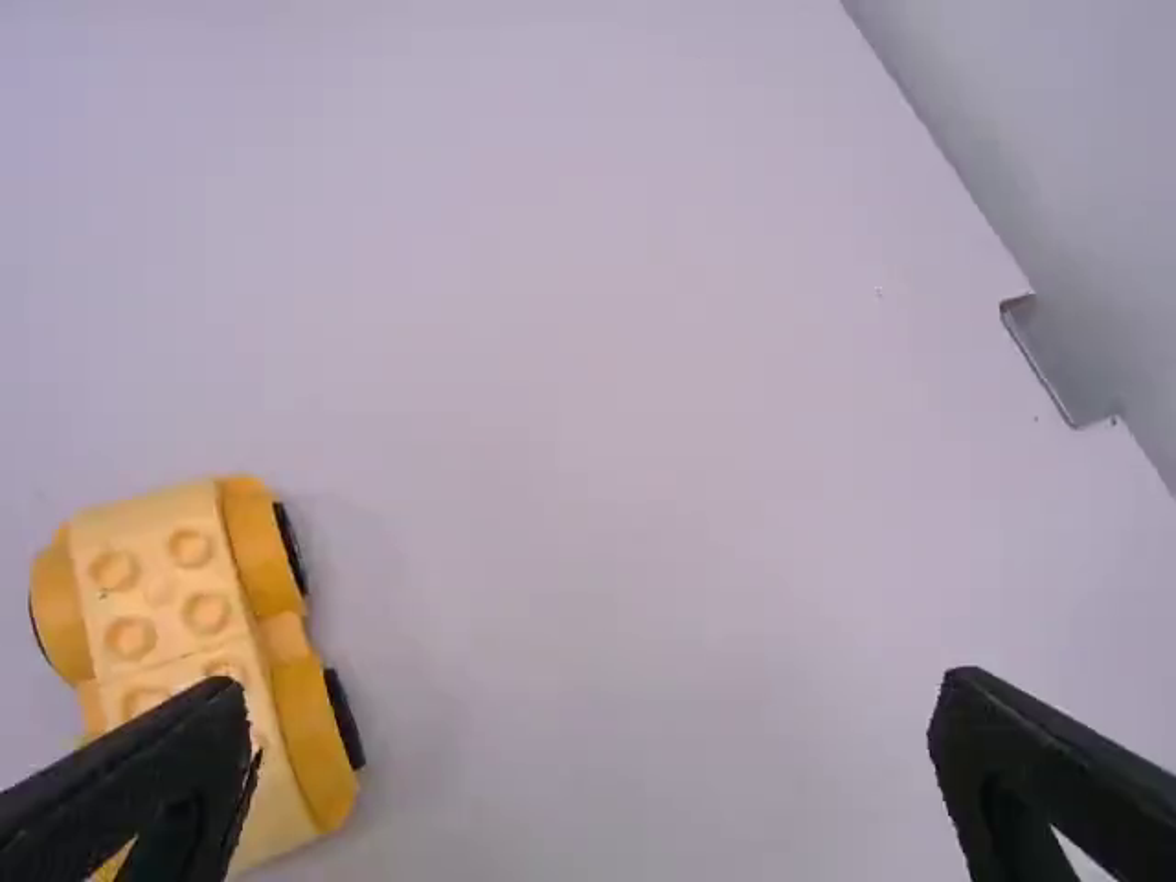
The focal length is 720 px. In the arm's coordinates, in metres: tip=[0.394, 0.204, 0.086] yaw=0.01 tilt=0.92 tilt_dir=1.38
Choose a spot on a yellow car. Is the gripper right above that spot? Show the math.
Yellow car: pixel (166, 588)
Going straight down, the gripper lands at: (488, 753)
Gap right in the image ≈ -0.080 m
Gap up in the image ≈ 0.032 m
Image right, in the arm's axes = (cos(yaw), sin(yaw)) = (cos(0.01), sin(0.01)) = (1.000, 0.010)
Image up, in the arm's axes = (-sin(yaw), cos(yaw)) = (-0.010, 1.000)
Move = gap right × image right + gap up × image up = -0.080 × (1.000, 0.010) + 0.032 × (-0.010, 1.000) = (-0.080, 0.031) m
New position = tip + move = (0.394, 0.204) + (-0.080, 0.031) = (0.314, 0.235) m
Length of the move = √((-0.080)² + 0.031²) = 0.086 m
Lined up (within 0.02 m)? 0.086 ≥ 0.02, so no
